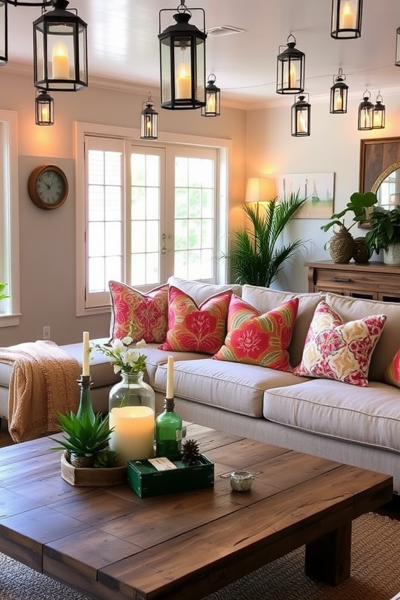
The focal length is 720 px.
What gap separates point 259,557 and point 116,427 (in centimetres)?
71

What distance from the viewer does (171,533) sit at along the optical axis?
2237mm

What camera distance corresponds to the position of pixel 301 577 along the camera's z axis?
9.48 feet

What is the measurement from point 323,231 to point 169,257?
4.98ft

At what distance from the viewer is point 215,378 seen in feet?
13.6

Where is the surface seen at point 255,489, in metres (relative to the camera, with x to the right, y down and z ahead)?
(0.20, 0.68, 2.61)

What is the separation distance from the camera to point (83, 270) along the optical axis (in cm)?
613

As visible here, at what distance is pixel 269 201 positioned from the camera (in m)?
7.38

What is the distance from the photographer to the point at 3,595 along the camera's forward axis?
2661mm

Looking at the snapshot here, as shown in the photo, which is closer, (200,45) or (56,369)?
(200,45)

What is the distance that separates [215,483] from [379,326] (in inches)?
65.2

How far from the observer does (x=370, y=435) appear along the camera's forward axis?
342 centimetres

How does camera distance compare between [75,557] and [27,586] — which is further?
[27,586]

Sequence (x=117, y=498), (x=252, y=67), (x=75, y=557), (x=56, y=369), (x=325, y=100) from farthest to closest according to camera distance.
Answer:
(x=325, y=100) → (x=252, y=67) → (x=56, y=369) → (x=117, y=498) → (x=75, y=557)

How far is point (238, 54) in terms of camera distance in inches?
202

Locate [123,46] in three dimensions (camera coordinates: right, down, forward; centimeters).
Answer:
(-52, -174, 489)

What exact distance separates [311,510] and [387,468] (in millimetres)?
1098

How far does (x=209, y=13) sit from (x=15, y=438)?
2.70 meters

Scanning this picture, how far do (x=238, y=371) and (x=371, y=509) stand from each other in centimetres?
160

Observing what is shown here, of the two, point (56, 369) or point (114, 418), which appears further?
point (56, 369)

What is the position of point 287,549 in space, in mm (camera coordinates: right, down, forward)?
(277, 789, 2332)

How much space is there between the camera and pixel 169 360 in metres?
2.69

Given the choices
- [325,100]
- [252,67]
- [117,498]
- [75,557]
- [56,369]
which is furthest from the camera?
[325,100]
